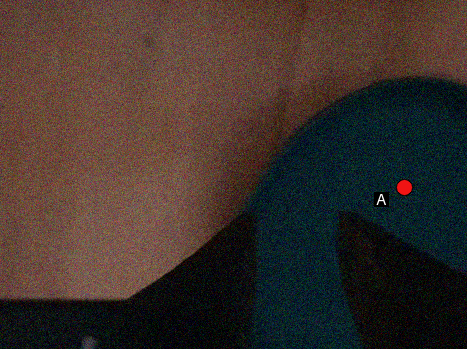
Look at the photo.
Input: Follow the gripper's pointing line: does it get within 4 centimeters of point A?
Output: No
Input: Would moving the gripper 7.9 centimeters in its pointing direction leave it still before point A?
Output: Yes
